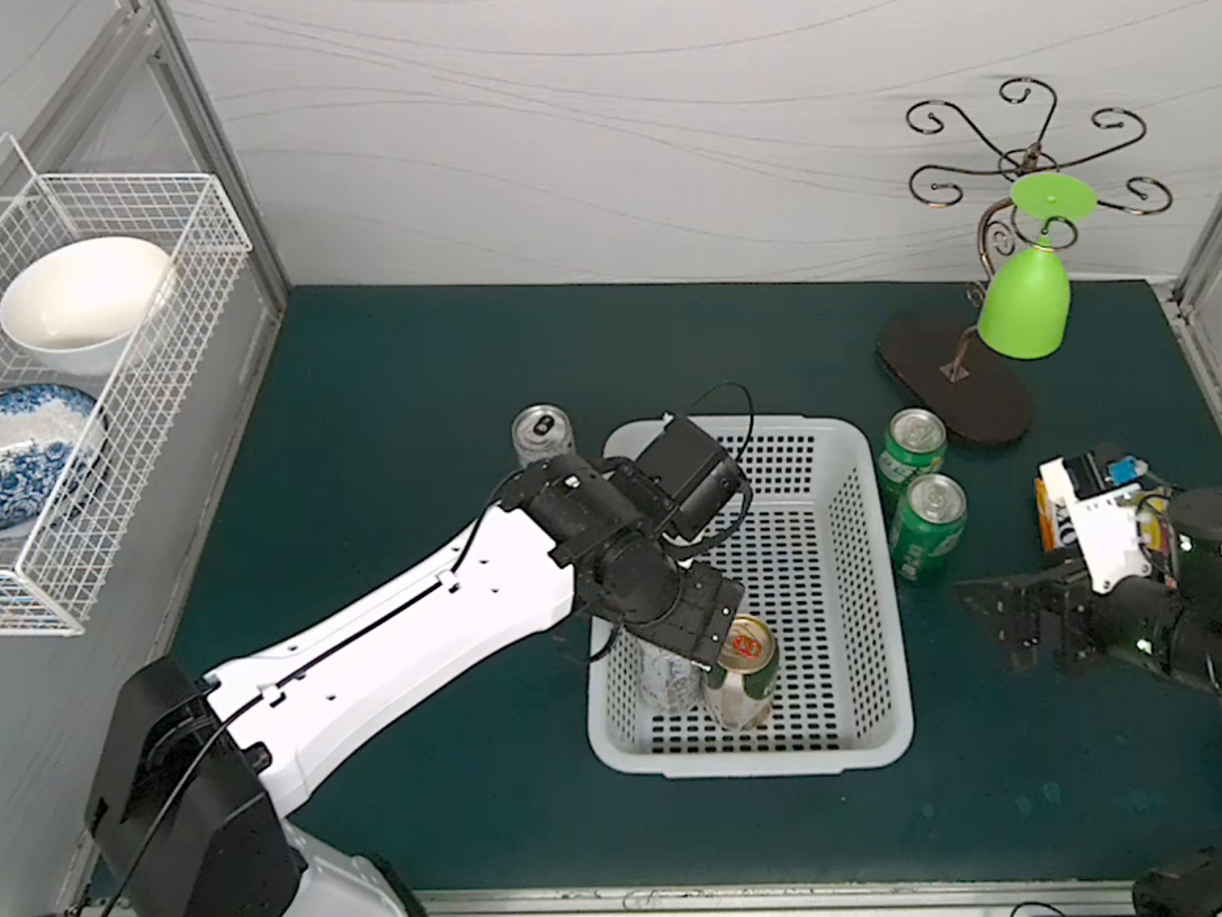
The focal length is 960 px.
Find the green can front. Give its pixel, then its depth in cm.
(933, 508), 91.0 cm
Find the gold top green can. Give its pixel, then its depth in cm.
(748, 659), 80.7 cm
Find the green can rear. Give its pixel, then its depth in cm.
(916, 442), 96.2 cm
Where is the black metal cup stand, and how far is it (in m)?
(976, 384), 1.139 m
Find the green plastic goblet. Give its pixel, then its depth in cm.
(1024, 315), 94.0 cm
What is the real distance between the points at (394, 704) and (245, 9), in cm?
80.0
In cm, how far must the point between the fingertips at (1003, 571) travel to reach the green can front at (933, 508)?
18.3
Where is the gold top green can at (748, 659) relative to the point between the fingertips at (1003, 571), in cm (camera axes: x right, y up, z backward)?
-19.0, -9.0, -7.9
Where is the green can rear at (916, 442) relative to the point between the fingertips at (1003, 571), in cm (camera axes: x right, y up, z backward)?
-1.4, 8.3, -23.3
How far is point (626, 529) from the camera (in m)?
0.549
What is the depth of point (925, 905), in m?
0.807
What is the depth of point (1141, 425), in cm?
111.5
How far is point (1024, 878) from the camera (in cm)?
80.2
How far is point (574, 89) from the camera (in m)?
1.043
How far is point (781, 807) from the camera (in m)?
0.840
